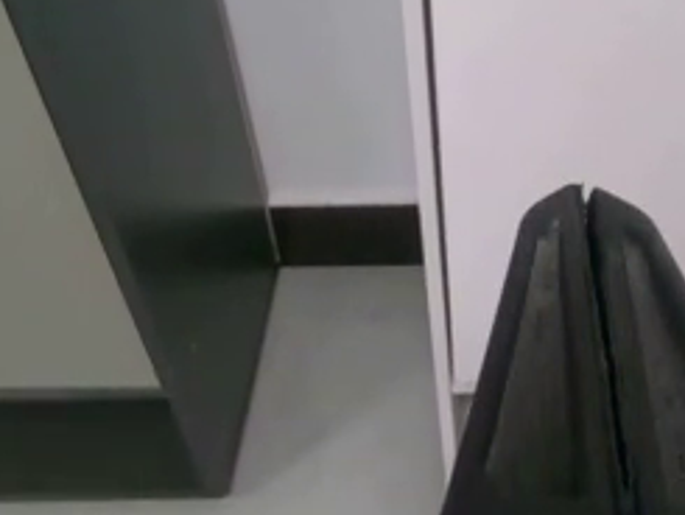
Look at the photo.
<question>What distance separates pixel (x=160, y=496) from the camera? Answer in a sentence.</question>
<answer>Pixel (x=160, y=496) has a depth from the camera of 0.731 meters.</answer>
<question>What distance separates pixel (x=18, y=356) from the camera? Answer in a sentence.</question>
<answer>Pixel (x=18, y=356) has a depth from the camera of 0.629 meters.</answer>
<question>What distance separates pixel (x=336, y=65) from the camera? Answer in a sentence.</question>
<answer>Pixel (x=336, y=65) has a depth from the camera of 0.757 meters.</answer>
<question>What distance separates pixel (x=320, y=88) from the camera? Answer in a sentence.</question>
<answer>Pixel (x=320, y=88) has a depth from the camera of 0.774 meters.</answer>
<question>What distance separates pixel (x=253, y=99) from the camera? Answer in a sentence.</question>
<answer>Pixel (x=253, y=99) has a depth from the camera of 0.790 meters.</answer>
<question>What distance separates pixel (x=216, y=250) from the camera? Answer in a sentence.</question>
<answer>Pixel (x=216, y=250) has a depth from the camera of 0.723 meters.</answer>
